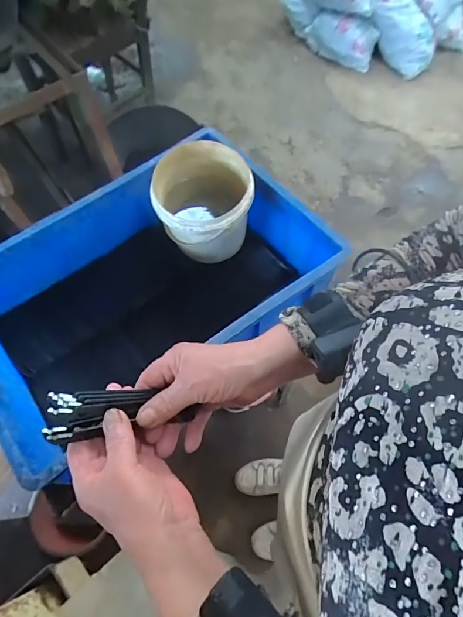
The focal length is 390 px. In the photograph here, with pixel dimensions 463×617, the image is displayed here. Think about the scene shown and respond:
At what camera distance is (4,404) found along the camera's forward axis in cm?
49.5

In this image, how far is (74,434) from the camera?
12.84 inches

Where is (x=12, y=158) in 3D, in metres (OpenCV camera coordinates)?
(-0.745, -0.512, 1.311)

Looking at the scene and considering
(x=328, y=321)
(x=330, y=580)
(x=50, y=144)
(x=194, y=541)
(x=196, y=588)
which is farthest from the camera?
(x=50, y=144)

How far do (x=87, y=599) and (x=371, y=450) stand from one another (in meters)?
0.409

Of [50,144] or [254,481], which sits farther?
[50,144]

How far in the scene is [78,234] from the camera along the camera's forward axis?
654mm

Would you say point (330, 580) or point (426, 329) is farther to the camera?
point (426, 329)

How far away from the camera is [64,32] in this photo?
119.5cm

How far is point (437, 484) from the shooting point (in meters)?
0.159

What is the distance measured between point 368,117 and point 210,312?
2.215m

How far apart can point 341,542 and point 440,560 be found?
0.042 meters

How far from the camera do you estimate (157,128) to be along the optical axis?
5.294ft

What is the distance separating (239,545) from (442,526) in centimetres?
116.4

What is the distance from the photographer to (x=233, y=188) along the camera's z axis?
71.4cm

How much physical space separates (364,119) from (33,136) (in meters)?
1.868

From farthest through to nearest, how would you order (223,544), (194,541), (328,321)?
1. (223,544)
2. (328,321)
3. (194,541)

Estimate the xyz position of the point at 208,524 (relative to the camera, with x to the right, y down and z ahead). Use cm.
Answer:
(-6.9, 64.6, 114.9)

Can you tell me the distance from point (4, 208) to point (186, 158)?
78.0 cm

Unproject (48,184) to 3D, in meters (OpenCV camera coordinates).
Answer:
(-0.640, -0.435, 1.346)

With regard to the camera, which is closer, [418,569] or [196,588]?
[418,569]

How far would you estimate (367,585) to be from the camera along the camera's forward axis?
15.8 cm

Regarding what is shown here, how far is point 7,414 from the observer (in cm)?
48.5
